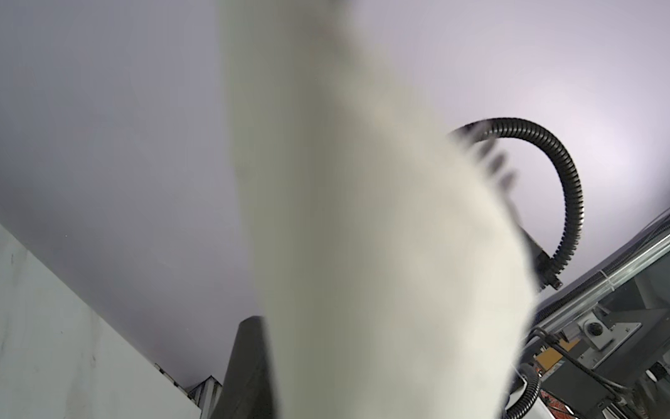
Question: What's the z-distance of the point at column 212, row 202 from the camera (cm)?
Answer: Depth: 62.6 cm.

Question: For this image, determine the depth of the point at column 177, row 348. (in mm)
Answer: The point at column 177, row 348 sits about 683 mm away.

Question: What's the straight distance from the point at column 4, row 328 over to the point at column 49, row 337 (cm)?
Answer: That's roughly 4.7 cm.

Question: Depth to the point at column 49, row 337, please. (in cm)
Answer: Approximately 48.6 cm.

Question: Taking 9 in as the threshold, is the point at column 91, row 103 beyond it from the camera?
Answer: Yes.

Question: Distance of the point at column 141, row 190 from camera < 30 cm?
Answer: No.

